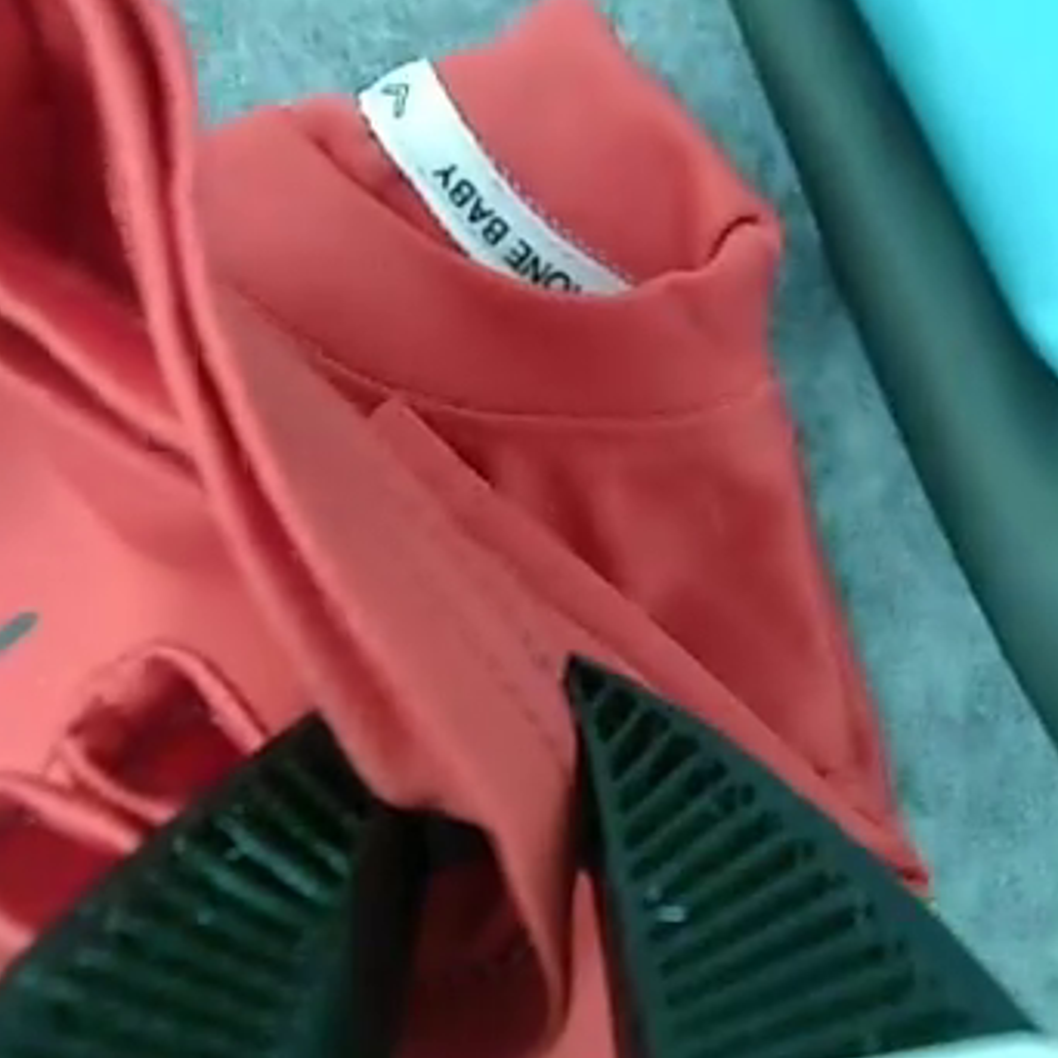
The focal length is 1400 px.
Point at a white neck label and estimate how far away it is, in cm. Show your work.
Location: (487, 187)
Endpoints: (378, 81), (566, 291)
Apparent span = √((566 - 378)² + (291 - 81)²) = 282 px
Real span ≈ 3.5 cm
Depth = focal length × real span / apparent span = 1400 × 3.5 / 282 = 17.4 cm
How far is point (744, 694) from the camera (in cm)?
18.2
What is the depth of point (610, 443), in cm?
17.8
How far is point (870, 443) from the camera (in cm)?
20.9
